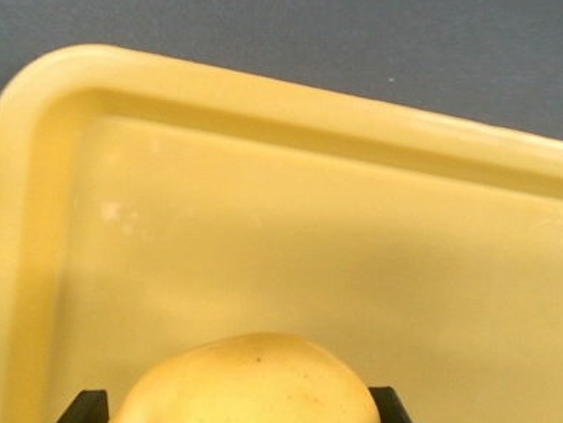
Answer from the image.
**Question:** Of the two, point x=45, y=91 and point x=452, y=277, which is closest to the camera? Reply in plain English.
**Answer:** It's point x=45, y=91.

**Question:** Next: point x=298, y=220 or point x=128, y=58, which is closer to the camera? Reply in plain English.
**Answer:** The nearer one is point x=128, y=58.

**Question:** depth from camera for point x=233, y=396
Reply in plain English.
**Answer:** Estimated at 123 millimetres.

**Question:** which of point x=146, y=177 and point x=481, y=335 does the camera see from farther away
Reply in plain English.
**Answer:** Point x=481, y=335, it's more distant.

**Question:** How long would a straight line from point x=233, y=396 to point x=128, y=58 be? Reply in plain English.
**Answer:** The distance is about 127 millimetres.

